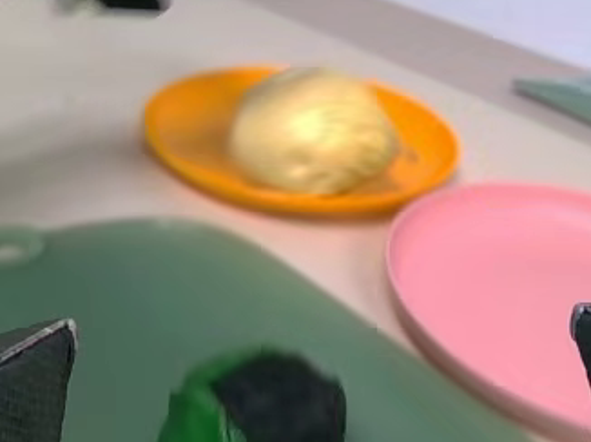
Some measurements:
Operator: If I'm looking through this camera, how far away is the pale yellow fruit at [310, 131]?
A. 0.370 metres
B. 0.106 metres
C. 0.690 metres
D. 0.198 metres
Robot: A
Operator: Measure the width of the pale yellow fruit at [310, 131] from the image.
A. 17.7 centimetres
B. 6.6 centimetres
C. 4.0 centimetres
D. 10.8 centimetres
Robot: B
